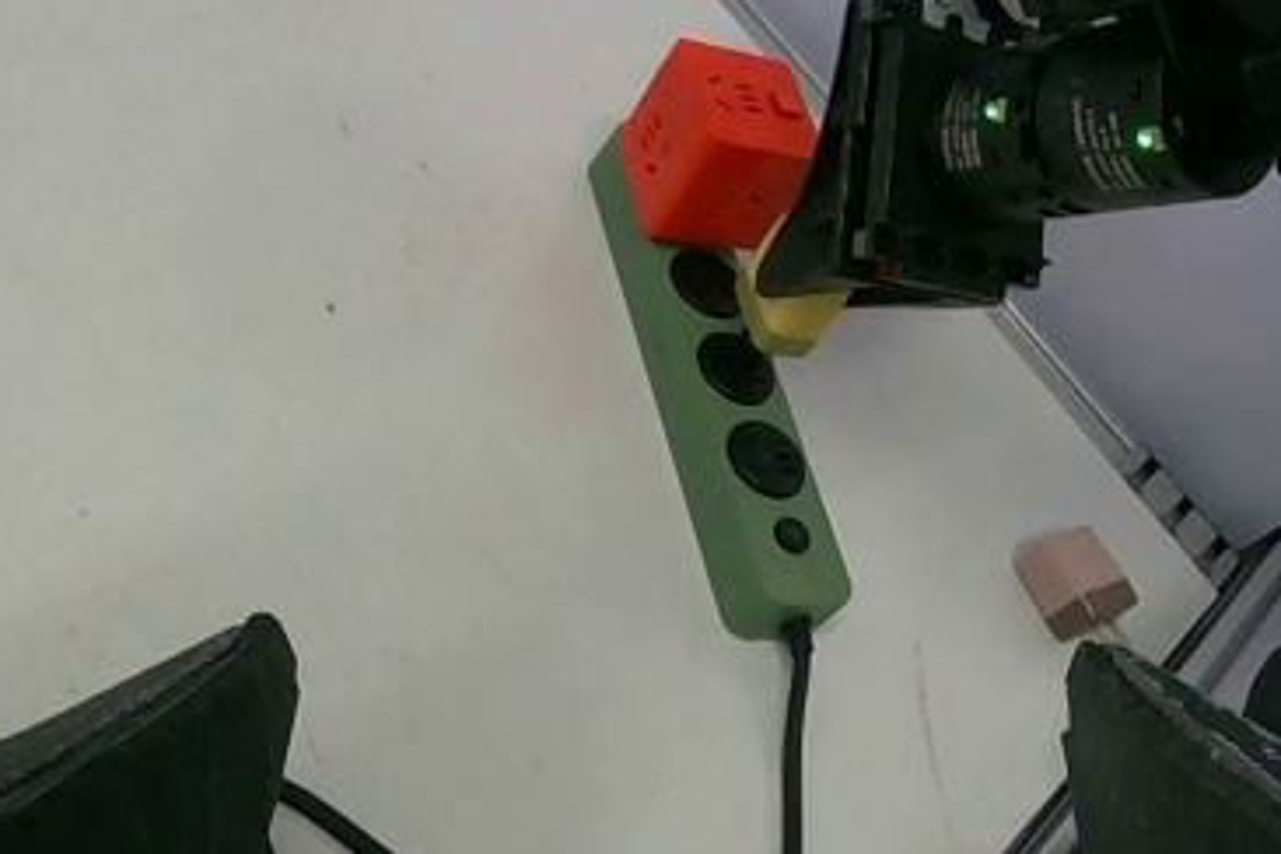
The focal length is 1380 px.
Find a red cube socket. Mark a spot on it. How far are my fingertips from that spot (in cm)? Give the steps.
Where the fingertips would meet: at (675, 665), depth ≈ 14.9 cm
Red cube socket: at (715, 141), depth ≈ 54.3 cm
Ahead = object depth − fingertip depth = 54.3 − 14.9 = 39.4 cm
Right of the fingertips ≈ 0.0 cm
Down from the fingertips ≈ -16.0 cm
Total distance = √(ahead² + right² + down²) = √(39.4² + 0.0² + (-16.0)²) = 42.5 cm
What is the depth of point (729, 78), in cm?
56.2
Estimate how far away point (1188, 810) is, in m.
0.109
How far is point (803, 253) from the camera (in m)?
0.514
